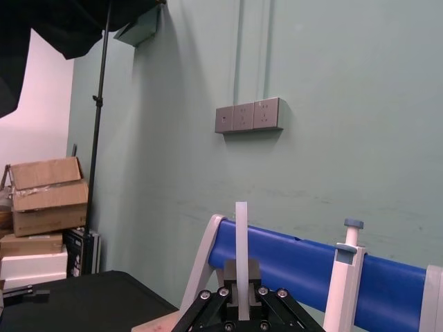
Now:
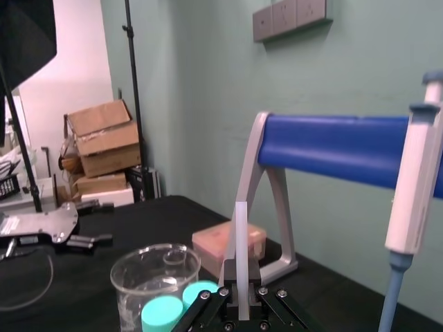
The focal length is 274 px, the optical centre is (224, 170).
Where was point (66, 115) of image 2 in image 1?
[8, 166]
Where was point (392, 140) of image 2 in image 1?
[324, 266]
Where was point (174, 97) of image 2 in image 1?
[132, 164]
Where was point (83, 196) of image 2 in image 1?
[5, 258]
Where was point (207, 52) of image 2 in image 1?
[171, 131]
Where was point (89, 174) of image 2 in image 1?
[19, 233]
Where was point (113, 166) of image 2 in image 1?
[50, 225]
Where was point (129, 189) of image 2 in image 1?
[64, 253]
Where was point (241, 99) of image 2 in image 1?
[198, 179]
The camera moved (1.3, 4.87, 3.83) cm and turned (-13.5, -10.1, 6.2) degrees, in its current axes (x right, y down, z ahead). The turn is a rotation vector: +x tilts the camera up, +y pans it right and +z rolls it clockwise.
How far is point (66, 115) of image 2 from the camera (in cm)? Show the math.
In image 1: (8, 166)
Lens distortion: small
Corrected for the turn = (8, 166) rotated by (13.5, 10.1, -6.2) degrees = (71, 123)
Parallax in y = 123 - 115 = 8 px, too small to triangulate
Depth ~ 176.0 cm
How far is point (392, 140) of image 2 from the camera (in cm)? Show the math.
In image 1: (324, 266)
Lens distortion: small
Corrected for the turn = (324, 266) rotated by (13.5, 10.1, -6.2) degrees = (383, 189)
Parallax in y = 189 - 140 = 49 px
Pixels from centre = 189 - 170 = 19 px
Depth = (focal length * move down - pixels from centre * move ahead) / parallax = (274 * 4.87 - 19 * 3.83) / 49 = (1334.38 - 72.77) / 49 = 1261.61 / 49 = 25.7 cm
